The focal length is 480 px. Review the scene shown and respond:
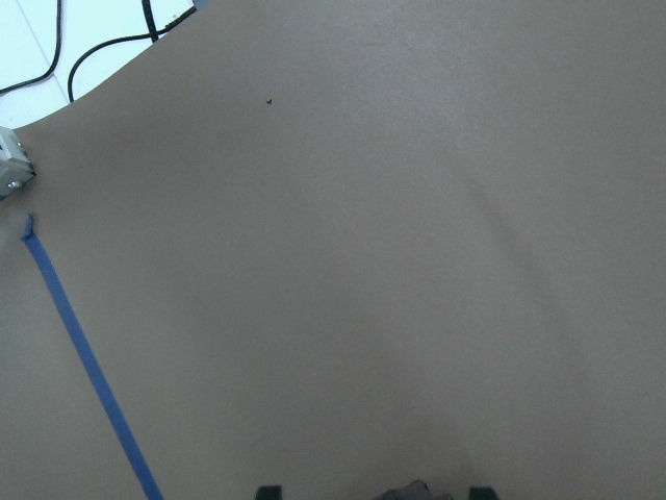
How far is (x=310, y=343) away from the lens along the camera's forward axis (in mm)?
281

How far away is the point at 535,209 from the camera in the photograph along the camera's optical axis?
0.852ft

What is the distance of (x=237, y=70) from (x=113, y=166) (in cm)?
10.3

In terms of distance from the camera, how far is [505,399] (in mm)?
256

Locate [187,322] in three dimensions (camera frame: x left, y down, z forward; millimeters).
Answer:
(91, 46, 299)

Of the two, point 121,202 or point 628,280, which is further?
point 121,202

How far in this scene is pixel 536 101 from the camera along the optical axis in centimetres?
26.3

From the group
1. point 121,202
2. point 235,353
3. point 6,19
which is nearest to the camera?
point 235,353

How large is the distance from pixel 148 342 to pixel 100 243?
0.239 ft

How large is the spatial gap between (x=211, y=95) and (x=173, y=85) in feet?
0.092

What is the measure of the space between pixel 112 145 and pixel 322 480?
24.7 cm

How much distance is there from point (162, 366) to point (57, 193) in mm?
138

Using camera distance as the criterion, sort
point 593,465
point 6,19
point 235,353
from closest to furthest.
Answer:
point 593,465 < point 235,353 < point 6,19

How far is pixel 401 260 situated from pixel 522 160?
0.281 feet

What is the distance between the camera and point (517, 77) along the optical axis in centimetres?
26.6

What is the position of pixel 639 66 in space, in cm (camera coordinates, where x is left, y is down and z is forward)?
(-16.1, -9.6, 25.2)

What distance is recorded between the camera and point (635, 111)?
25.2 cm

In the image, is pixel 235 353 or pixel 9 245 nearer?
pixel 235 353

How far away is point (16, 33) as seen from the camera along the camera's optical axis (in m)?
0.468

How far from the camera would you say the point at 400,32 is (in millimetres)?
281

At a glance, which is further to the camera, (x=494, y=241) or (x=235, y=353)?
(x=235, y=353)

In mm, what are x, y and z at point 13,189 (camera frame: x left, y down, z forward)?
(211, -39, 315)

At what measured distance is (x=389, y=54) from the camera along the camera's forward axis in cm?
28.2
